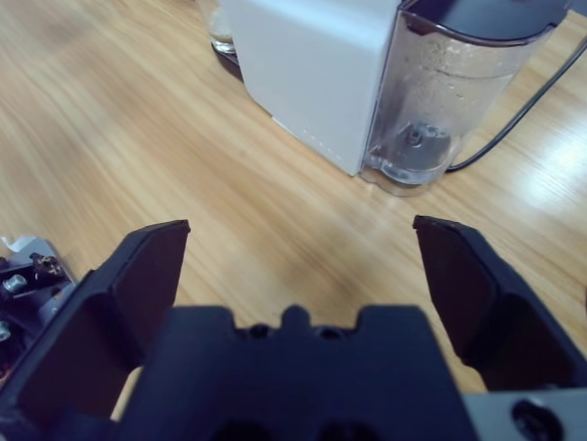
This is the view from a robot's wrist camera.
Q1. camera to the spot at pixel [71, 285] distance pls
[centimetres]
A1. 28.0

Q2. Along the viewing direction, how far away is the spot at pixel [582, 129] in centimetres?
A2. 32.6

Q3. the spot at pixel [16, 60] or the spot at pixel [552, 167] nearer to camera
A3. spot at pixel [552, 167]

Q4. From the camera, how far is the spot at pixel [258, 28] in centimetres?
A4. 26.3

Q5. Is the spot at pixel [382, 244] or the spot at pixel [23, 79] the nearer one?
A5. spot at pixel [382, 244]

